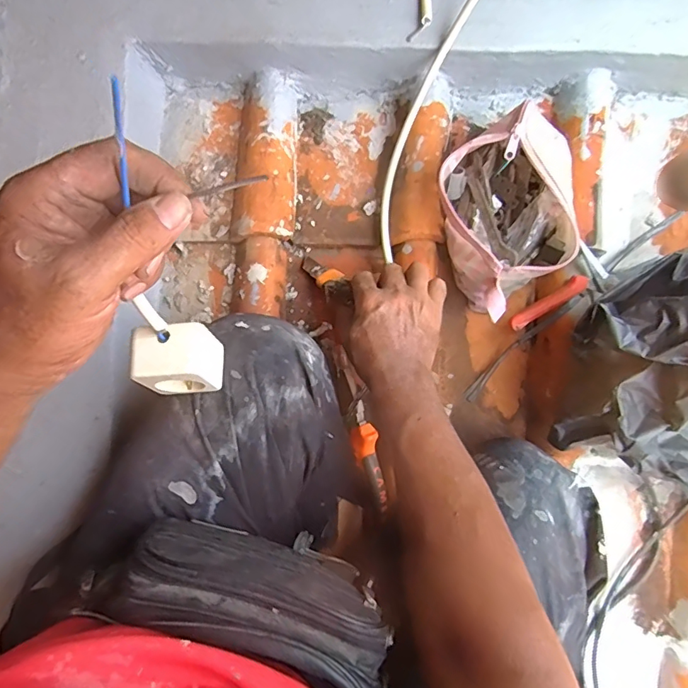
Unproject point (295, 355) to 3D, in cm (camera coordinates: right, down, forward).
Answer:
(-4.5, 1.0, 43.9)

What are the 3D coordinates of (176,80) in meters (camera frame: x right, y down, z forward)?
(-0.203, -0.319, 0.580)

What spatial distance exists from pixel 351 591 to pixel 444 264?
374mm

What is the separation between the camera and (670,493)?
580mm

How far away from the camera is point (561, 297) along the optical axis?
0.540 metres

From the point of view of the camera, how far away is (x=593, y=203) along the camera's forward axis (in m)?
0.536

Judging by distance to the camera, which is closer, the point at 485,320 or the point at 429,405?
the point at 429,405

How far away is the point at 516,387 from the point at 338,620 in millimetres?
364

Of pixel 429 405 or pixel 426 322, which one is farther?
pixel 426 322

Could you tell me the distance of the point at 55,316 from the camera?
218 mm

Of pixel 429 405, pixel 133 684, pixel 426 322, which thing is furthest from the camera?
pixel 426 322

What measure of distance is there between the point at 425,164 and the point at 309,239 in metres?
0.159

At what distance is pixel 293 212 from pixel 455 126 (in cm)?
22.5

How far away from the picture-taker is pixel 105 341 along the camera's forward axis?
0.486 m

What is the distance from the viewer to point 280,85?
55.8cm

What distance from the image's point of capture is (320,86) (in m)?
0.582

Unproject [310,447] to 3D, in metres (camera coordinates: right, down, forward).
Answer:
(-0.030, 0.092, 0.428)

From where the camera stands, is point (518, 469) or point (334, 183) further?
point (334, 183)

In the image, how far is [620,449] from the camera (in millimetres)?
446

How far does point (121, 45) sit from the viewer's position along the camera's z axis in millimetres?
510

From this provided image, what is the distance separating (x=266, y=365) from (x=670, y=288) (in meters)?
0.354

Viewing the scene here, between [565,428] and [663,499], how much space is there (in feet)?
0.726

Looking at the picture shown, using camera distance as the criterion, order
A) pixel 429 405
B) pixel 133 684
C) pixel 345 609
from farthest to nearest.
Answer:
pixel 429 405
pixel 345 609
pixel 133 684
